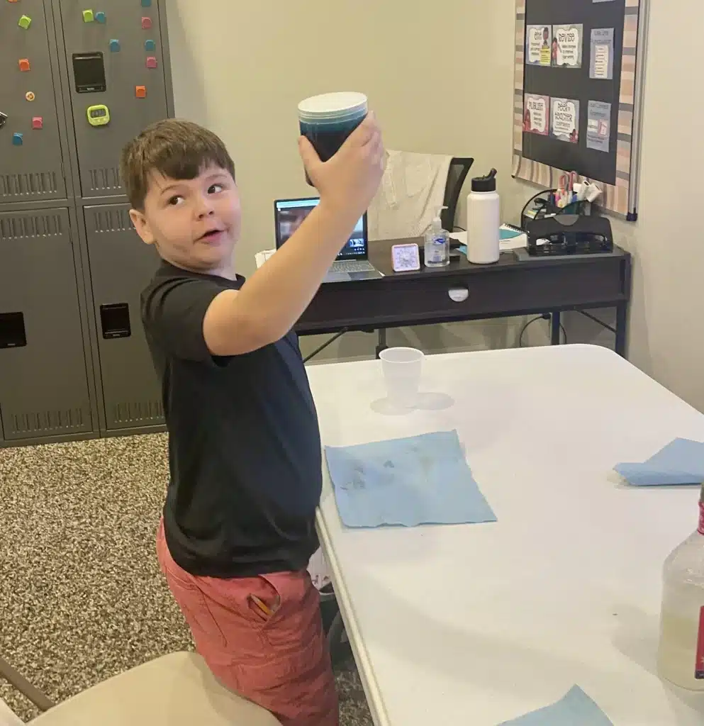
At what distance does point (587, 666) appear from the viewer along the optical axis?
894 mm

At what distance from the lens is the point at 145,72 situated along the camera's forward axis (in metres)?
3.20

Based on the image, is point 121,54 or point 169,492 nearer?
point 169,492

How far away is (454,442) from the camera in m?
1.42

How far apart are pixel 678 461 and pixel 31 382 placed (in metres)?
2.80

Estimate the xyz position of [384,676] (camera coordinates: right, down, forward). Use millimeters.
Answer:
(34, 328, 893)

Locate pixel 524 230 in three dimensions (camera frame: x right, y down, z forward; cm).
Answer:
(63, -48, 311)

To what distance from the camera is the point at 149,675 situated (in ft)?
4.26

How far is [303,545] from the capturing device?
125 cm

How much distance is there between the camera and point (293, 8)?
11.8 ft

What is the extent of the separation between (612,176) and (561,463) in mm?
1756

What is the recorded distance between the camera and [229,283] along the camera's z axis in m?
1.19

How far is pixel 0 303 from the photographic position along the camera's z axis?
131 inches

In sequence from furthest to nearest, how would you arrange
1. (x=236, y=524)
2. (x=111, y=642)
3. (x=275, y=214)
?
(x=275, y=214), (x=111, y=642), (x=236, y=524)

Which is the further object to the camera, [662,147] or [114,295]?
[114,295]

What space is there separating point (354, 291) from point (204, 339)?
173cm

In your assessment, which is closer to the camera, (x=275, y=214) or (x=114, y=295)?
(x=275, y=214)

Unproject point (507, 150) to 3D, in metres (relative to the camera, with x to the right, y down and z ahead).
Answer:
(0.68, -0.93, 3.72)

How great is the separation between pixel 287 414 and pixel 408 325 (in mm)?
1534

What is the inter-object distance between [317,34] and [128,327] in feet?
4.88

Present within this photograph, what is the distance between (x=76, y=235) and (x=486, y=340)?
1851 millimetres

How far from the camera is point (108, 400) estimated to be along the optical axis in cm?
351

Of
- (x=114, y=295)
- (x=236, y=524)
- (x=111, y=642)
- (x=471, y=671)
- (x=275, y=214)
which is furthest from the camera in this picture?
(x=114, y=295)
